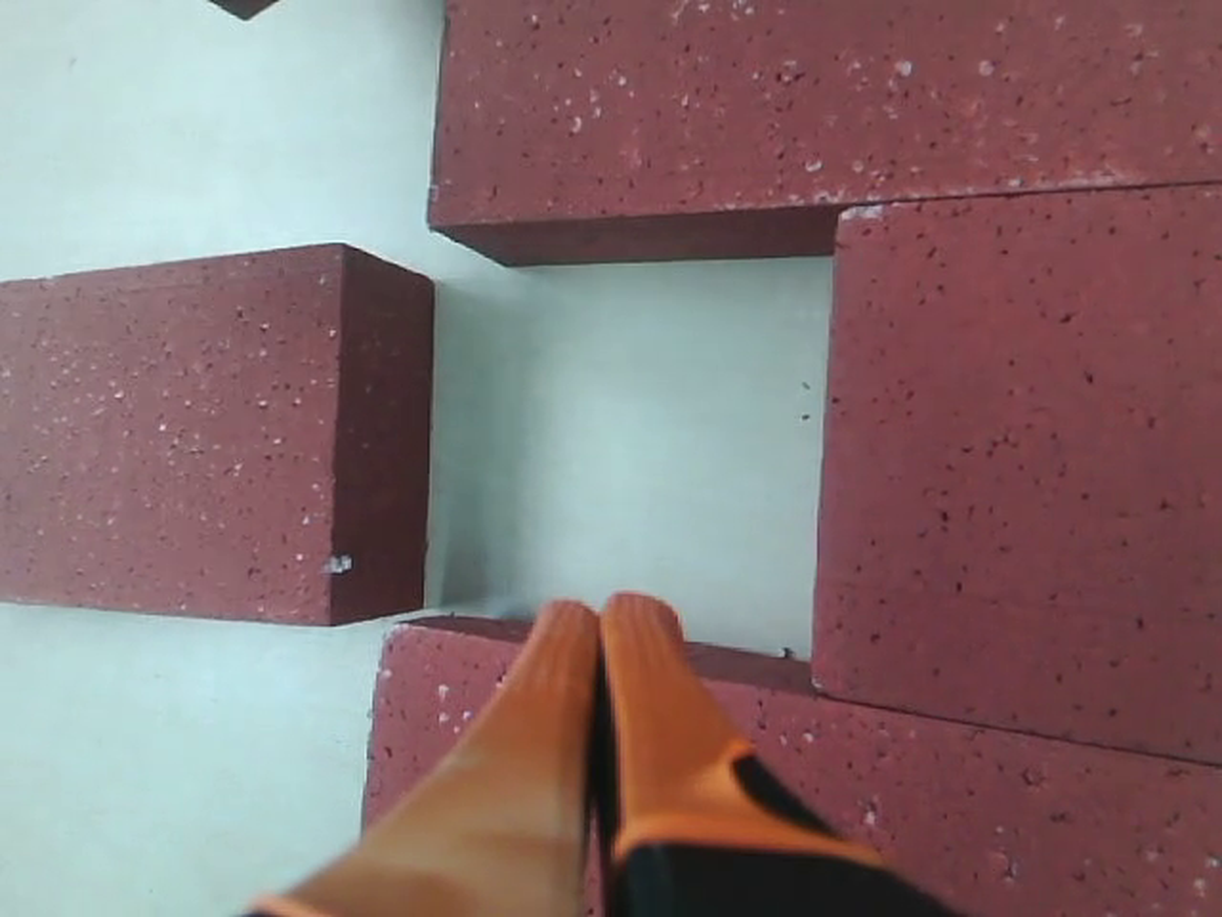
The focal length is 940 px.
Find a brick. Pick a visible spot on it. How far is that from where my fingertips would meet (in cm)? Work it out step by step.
Where the fingertips would meet: at (604, 670), depth ≈ 12.0 cm
Brick: at (214, 419), depth ≈ 30.4 cm
Forward = object depth - fingertip depth = 30.4 - 12.0 = 18.4 cm
Right of the fingertips ≈ -12.6 cm
Down from the fingertips ≈ -3.2 cm
Distance = √(forward² + right² + down²) = √(18.4² + (-12.6)² + (-3.2)²) = 22.5 cm
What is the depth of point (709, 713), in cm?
8.9
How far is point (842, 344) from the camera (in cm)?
22.9
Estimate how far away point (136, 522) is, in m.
0.315
